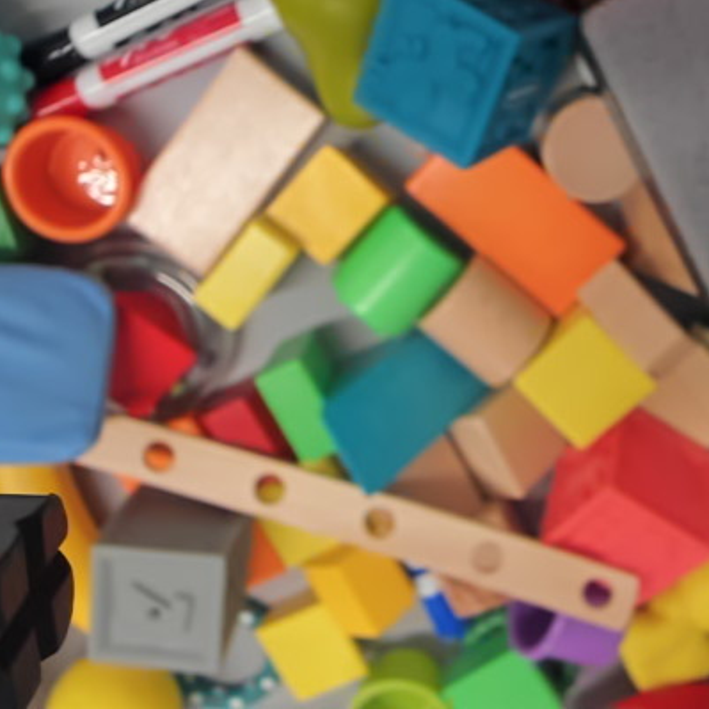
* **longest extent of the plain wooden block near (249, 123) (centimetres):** 8.9
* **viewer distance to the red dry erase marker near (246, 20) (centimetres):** 37.3
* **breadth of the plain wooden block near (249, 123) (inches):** 1.7
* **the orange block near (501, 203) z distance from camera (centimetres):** 38.7
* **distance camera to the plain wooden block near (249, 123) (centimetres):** 37.8
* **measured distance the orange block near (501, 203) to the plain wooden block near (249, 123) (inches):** 4.4
